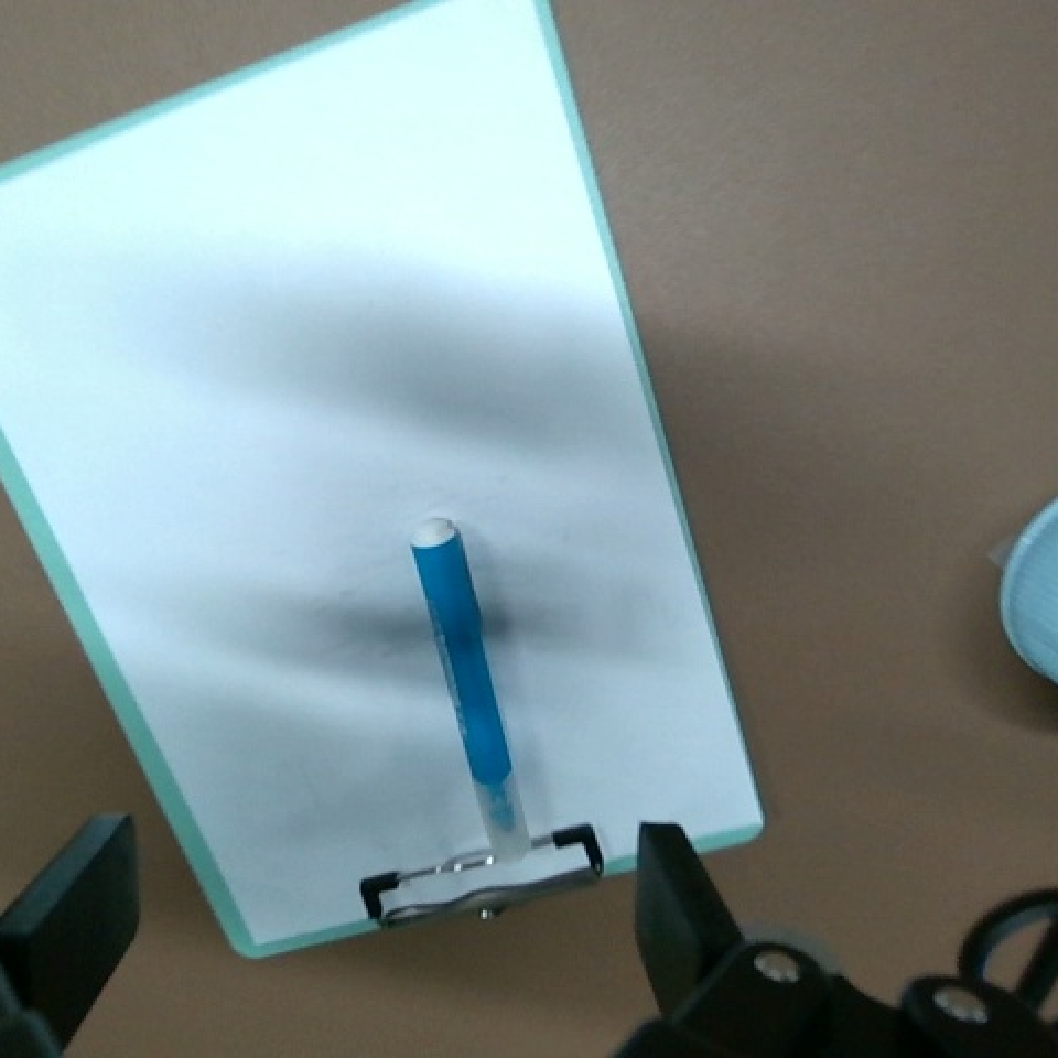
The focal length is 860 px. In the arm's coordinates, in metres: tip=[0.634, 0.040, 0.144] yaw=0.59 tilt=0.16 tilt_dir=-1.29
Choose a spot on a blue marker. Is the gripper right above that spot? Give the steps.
Blue marker: at (437, 545)
Spot straight below the gripper: (433, 604)
Gap right in the picture ≈ 0.002 m
Gap up in the picture ≈ 0.021 m
Picture right, in the arm's axes = (cos(yaw), sin(yaw)) = (cos(0.59), sin(0.59)) = (0.831, 0.556)
Picture up, in the arm's axes = (-sin(yaw), cos(yaw)) = (-0.556, 0.831)
Move = gap right × picture right + gap up × picture up = 0.002 × (0.831, 0.556) + 0.021 × (-0.556, 0.831) = (-0.010, 0.019) m
Target = tip + move = (0.634, 0.040) + (-0.010, 0.019) = (0.624, 0.059) m
Length of the move = √((-0.010)² + 0.019²) = 0.021 m
Lined up (within 0.02 m)? 0.021 ≥ 0.02, so no
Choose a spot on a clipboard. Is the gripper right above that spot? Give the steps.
Clipboard: at (300, 309)
Spot straight below the gripper: (433, 604)
Gap right in the picture ≈ -0.042 m
Gap up in the picture ≈ 0.097 m
Picture right, in the arm's axes = (cos(yaw), sin(yaw)) = (cos(0.59), sin(0.59)) = (0.831, 0.556)
Picture up, in the arm's axes = (-sin(yaw), cos(yaw)) = (-0.556, 0.831)
Move = gap right × picture right + gap up × picture up = -0.042 × (0.831, 0.556) + 0.097 × (-0.556, 0.831) = (-0.089, 0.057) m
Target = tip + move = (0.634, 0.040) + (-0.089, 0.057) = (0.545, 0.097) m
Length of the move = √((-0.089)² + 0.057²) = 0.106 m
Lined up (within 0.02 m)? 0.106 ≥ 0.02, so no
